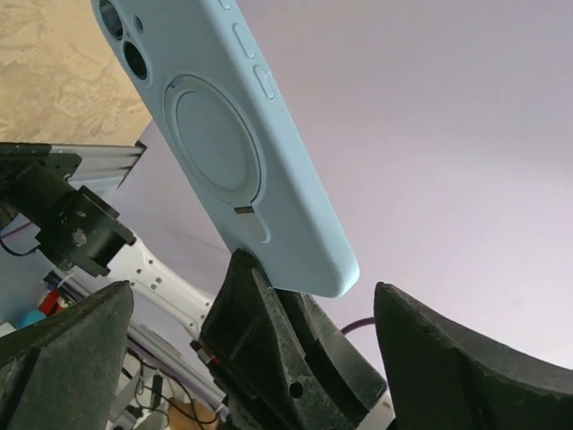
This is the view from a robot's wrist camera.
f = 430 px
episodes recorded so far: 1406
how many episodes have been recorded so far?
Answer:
1406 episodes
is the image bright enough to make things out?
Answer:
Yes, the scene is well lit and the main objects are easy to make out.
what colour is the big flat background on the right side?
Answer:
pale pinkish-lilac
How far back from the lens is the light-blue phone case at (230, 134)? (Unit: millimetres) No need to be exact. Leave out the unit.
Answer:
156
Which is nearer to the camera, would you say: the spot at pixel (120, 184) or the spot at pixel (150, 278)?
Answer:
spot at pixel (150, 278)
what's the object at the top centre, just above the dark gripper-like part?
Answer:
a phone in a case
